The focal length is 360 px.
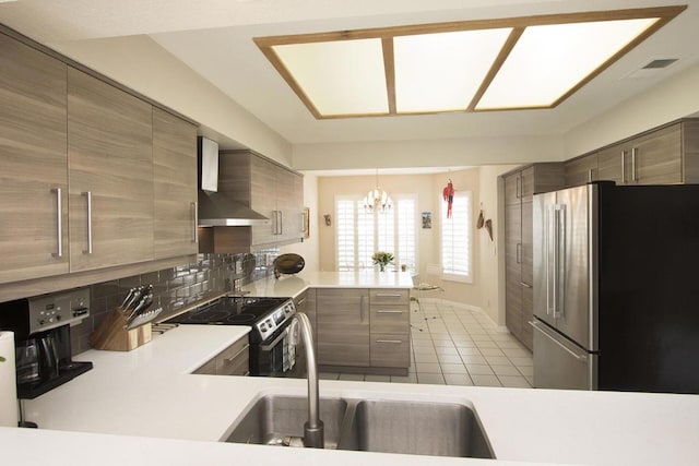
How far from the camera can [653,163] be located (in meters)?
2.52

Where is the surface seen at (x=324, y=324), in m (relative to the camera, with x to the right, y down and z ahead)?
(-0.26, 0.96, 3.78)

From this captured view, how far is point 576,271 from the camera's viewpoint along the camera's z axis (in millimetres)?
2270

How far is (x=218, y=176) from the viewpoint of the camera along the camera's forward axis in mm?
2982

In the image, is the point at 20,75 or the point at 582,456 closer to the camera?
the point at 582,456

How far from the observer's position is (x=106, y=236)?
1437 millimetres

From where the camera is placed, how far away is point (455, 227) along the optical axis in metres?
6.53

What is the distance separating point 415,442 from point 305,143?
3.39 metres

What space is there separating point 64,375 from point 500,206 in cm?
494

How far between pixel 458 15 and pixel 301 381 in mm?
1696

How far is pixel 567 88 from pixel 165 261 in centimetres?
279

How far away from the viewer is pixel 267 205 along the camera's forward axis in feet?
10.8

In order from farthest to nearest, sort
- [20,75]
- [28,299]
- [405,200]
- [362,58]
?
[405,200], [362,58], [28,299], [20,75]

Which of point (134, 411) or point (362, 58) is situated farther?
point (362, 58)

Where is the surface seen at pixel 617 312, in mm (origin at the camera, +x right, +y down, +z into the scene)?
(1577, 469, 2131)

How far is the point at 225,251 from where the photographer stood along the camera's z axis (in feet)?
9.78

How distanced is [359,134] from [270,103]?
1210mm

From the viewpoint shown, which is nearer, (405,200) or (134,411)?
(134,411)

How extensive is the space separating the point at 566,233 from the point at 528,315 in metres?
2.08

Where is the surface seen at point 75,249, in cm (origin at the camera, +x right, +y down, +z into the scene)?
(-97, 6, 128)

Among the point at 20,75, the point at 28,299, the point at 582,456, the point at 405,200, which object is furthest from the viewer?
the point at 405,200

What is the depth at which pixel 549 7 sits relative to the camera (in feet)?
5.06

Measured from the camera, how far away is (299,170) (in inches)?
168
